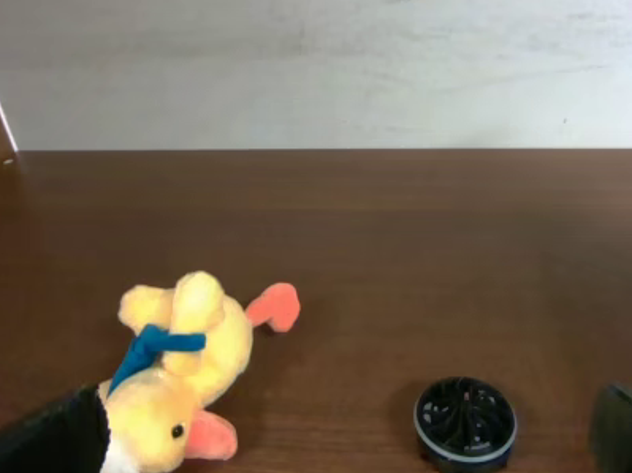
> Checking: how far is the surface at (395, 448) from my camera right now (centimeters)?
about 27.6 cm
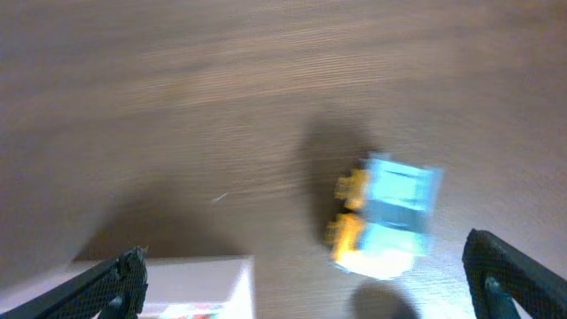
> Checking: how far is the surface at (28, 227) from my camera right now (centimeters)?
about 28.5 cm
